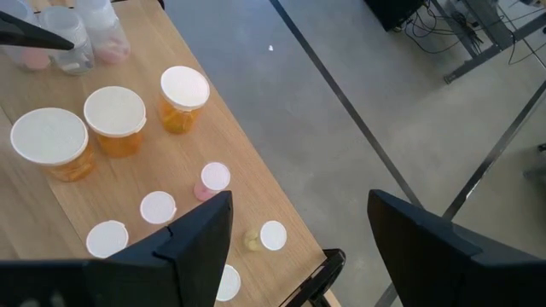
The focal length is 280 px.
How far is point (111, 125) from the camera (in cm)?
22.3
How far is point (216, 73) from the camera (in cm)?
151.8
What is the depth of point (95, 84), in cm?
28.6
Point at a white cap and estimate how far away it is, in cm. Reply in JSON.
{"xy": [114, 109], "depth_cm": 22.8}
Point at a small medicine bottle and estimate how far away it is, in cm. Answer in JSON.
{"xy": [184, 84], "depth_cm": 26.3}
